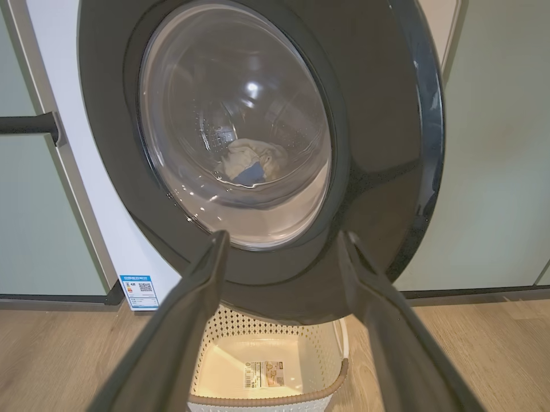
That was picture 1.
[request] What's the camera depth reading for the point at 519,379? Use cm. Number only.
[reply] 55.5
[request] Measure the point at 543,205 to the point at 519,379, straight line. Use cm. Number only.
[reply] 36.8
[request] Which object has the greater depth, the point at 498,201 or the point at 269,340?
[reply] point at 269,340
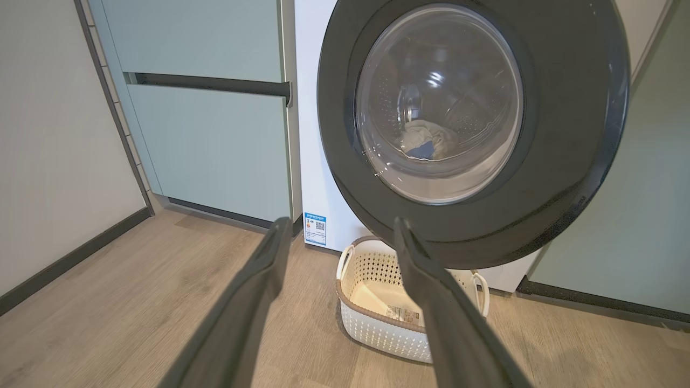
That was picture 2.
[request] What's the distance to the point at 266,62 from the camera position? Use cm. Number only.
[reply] 56.2
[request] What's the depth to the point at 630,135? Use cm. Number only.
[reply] 43.3
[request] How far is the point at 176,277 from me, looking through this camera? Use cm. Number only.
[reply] 72.0
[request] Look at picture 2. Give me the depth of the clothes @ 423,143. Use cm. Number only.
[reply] 56.5
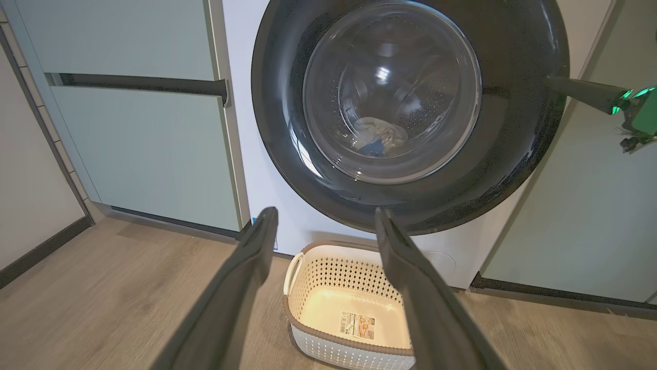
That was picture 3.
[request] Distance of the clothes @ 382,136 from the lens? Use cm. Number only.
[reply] 49.8
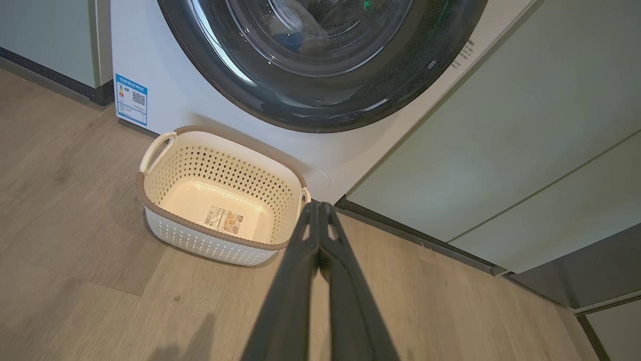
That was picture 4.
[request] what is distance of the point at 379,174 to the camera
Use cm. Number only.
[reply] 61.4
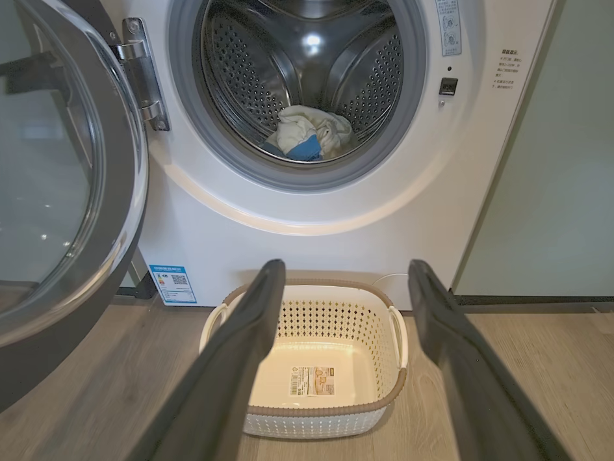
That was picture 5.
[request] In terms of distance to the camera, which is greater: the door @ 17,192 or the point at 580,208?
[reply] point at 580,208
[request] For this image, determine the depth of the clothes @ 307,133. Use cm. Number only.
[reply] 61.2
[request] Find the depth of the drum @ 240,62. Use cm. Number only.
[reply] 67.8
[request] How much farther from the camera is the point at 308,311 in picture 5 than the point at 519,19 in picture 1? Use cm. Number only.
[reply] 24.3
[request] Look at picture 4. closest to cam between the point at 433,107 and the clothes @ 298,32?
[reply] clothes @ 298,32
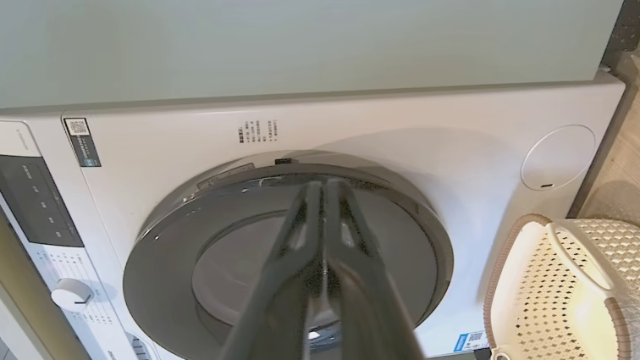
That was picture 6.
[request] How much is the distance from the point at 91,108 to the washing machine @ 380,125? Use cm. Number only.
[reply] 32.2
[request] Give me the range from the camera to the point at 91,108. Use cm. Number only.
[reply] 44.1
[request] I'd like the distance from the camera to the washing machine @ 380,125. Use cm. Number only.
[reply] 49.1
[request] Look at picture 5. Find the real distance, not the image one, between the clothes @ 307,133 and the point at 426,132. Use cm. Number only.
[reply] 24.5
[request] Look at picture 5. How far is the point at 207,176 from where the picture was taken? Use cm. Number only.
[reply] 51.9
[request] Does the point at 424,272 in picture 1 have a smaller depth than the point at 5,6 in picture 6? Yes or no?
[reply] no
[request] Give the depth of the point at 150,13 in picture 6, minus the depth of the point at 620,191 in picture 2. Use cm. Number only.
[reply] -9.9
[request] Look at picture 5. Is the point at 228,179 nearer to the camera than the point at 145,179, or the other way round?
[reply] point at 145,179
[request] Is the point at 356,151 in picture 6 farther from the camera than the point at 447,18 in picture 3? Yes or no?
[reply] yes
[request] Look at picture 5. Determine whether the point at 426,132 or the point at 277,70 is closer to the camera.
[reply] point at 426,132
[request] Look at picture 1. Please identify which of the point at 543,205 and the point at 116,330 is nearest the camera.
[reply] point at 543,205
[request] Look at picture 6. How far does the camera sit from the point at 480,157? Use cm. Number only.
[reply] 54.3
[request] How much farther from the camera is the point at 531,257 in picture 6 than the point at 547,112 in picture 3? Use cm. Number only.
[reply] 27.9
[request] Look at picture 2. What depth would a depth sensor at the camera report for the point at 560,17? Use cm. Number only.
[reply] 23.4
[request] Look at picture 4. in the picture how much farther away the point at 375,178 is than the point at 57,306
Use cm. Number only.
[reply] 28.6
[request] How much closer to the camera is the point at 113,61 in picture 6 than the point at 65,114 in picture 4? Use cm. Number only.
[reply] 12.2
